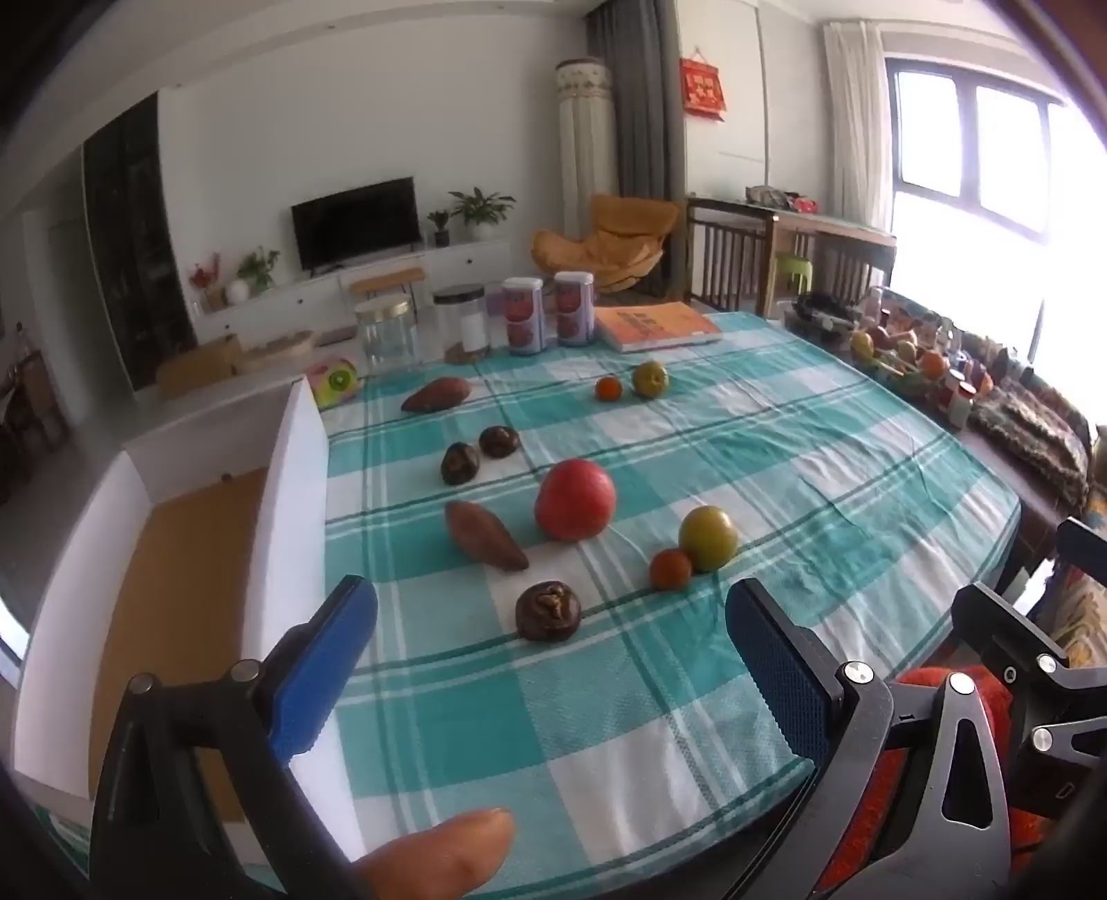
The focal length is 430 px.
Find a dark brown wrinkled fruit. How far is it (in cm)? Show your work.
Location: (547, 610)
Edge pixels: (515, 611), (581, 611)
Size in the image = 581 − 515 = 66 px
True size ≈ 4.5 cm
Depth = focal length × true size / size in the image = 430 × 4.5 / 66 = 29.3 cm
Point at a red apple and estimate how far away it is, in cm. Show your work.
Location: (574, 507)
Edge pixels: (563, 541), (589, 462)
Size in the image = √((589 − 563)² + (541 − 462)²) = 83 px
True size ≈ 6.6 cm
Depth = focal length × true size / size in the image = 430 × 6.6 / 83 = 34.2 cm
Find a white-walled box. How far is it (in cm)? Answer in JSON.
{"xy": [228, 485], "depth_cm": 43.4}
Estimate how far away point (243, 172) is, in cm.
184.4
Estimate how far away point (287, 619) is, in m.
0.22
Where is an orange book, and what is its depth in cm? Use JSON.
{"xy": [659, 326], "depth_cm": 70.2}
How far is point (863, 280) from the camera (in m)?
2.32
